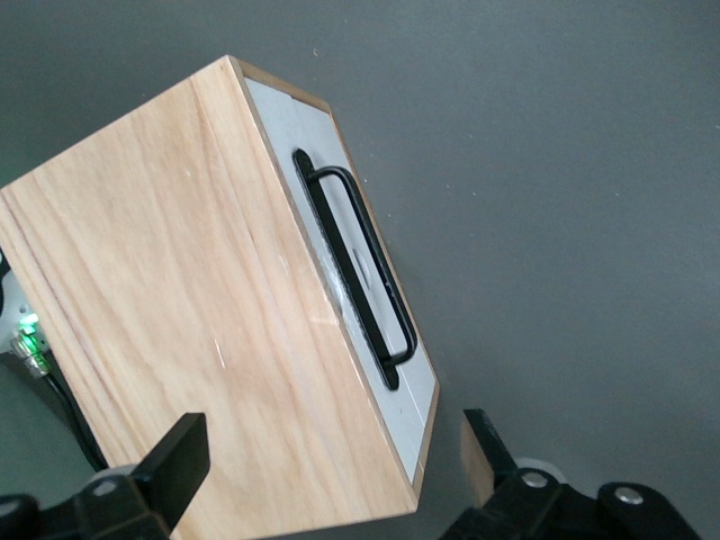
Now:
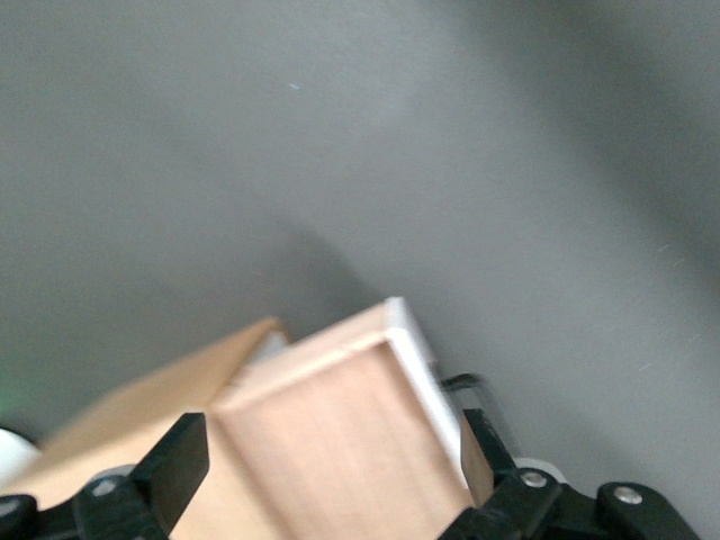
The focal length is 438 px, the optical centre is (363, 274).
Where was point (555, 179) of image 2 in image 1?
out of view
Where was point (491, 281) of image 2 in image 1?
[575, 65]
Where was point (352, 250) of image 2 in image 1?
[421, 27]
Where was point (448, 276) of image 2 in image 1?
[526, 58]
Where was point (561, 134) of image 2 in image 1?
out of view
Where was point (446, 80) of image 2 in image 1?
out of view
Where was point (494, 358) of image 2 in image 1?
[570, 162]
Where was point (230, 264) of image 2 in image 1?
[290, 46]
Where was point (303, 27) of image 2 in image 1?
out of view
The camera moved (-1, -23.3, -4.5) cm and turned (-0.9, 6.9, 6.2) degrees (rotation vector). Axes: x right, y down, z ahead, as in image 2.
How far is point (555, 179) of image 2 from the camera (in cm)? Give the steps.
In image 1: out of view, so can't triangulate
Estimated depth ≈ 44.4 cm
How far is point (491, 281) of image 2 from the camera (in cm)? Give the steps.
In image 1: (575, 65)
Lens distortion: small
Without the rotation = (575, 65) rotated by (0.9, -6.9, -6.2) degrees = (492, 48)
Parallax in y = 48 - 281 = -233 px
Pixels from centre = 48 - 274 = -226 px
Depth = (focal length × move down - pixels from centre × move ahead) / parallax = (438 × (-23.3) - (-226) × (-4.5)) / (-233) = (-10205.4 - 1017) / (-233) = -11222.4 / (-233) = 48.2 cm
